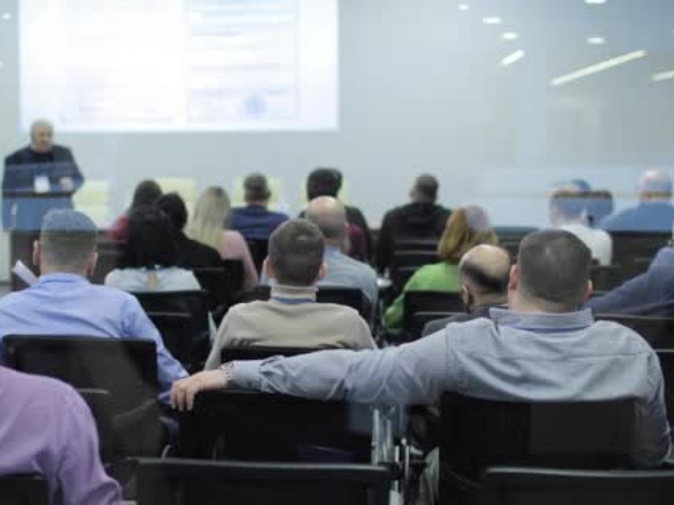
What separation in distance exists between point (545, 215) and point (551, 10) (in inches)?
79.6

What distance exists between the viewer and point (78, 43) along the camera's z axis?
8485mm

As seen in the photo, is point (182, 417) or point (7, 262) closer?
point (182, 417)

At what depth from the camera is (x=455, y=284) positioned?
4.45 metres

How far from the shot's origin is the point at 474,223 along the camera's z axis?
14.9ft

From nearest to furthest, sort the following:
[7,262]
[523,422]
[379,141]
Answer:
[523,422] → [7,262] → [379,141]

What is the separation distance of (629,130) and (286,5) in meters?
3.69

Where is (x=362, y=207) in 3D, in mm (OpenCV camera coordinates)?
(262, -466, 10155)

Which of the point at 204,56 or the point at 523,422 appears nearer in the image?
the point at 523,422

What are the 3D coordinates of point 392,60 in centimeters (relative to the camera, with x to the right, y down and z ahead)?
(55, -191, 979)

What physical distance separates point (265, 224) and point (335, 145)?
3599 mm

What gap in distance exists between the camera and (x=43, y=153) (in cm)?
807

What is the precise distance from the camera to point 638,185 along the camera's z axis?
9.64m

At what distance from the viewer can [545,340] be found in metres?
2.10

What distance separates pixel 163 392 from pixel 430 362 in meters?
1.12

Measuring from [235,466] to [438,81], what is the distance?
8610 millimetres

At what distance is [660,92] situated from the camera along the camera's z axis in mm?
9587

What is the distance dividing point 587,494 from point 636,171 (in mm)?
8598

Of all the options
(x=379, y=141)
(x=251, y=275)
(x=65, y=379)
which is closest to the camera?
(x=65, y=379)

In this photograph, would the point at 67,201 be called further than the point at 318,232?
Yes

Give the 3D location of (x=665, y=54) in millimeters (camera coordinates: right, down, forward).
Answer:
(3197, -1929, 9532)

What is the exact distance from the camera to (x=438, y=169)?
9954 millimetres

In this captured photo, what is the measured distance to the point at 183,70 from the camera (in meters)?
8.41
